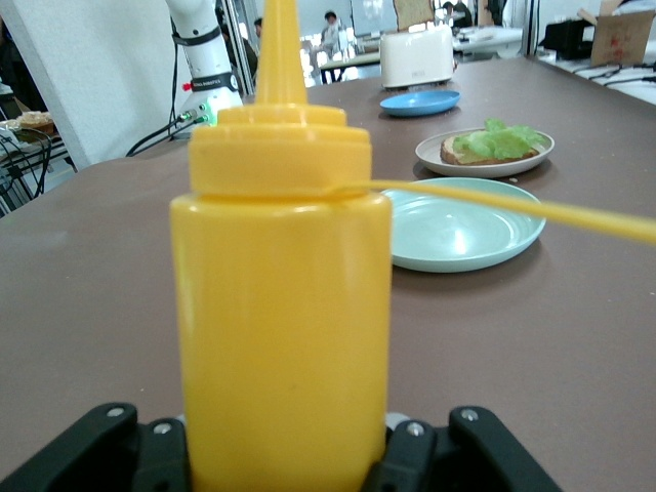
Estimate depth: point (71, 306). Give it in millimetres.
426 millimetres.
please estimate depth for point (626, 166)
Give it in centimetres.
51.6 centimetres.
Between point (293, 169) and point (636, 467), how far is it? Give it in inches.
9.5 inches.
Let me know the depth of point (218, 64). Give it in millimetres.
1110 millimetres.
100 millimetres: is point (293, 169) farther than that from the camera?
No.
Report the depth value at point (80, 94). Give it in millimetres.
1075 millimetres.
